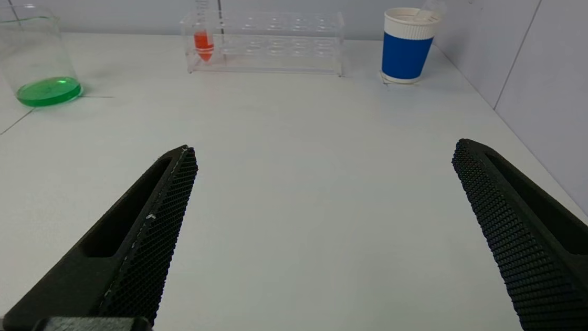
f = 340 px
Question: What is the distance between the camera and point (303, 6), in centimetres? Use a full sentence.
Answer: The estimated depth of point (303, 6) from the camera is 64.4 cm.

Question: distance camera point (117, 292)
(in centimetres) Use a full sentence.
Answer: In camera coordinates, point (117, 292) has a depth of 7.1 cm.

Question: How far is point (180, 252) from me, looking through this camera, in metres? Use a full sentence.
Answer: The depth of point (180, 252) is 0.262 m.

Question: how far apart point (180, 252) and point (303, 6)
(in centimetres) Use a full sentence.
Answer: In the real scene, point (180, 252) and point (303, 6) are separated by 54.0 cm, point to point.

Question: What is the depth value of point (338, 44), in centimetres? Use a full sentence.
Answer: In this image, the depth of point (338, 44) is roughly 53.9 cm.

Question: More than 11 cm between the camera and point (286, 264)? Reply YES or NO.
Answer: YES

